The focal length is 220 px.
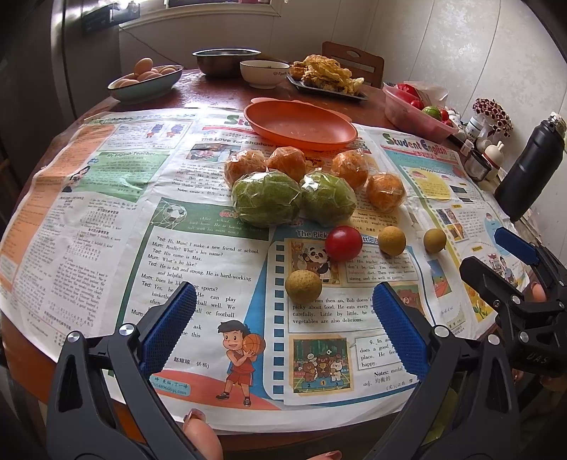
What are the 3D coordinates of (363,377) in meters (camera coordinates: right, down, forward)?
(0.054, 0.101, 0.114)

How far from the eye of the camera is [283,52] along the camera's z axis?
1008 millimetres

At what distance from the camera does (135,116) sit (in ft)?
0.905

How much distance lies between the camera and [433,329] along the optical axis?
61 millimetres

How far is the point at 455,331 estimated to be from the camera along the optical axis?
13.9 centimetres

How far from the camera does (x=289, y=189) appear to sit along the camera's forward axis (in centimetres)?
16.2

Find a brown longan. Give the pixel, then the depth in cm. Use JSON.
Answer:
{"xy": [303, 287], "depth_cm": 13.3}

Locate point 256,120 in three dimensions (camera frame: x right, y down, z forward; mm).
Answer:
(-38, -147, 278)

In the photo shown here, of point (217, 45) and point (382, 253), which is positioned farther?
point (217, 45)

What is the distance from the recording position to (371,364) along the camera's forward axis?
0.394 feet

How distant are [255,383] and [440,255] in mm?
219

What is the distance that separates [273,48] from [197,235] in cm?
133.1

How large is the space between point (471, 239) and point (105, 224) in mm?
435

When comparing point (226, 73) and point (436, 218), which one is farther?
point (226, 73)

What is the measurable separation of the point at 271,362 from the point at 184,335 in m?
0.058

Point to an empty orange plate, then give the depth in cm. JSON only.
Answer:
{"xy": [301, 124], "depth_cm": 31.1}

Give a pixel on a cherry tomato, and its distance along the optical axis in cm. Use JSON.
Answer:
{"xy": [344, 243], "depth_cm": 15.8}

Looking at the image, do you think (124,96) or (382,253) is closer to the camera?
(382,253)

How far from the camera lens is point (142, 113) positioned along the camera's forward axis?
28.5cm

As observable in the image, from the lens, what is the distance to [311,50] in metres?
1.025
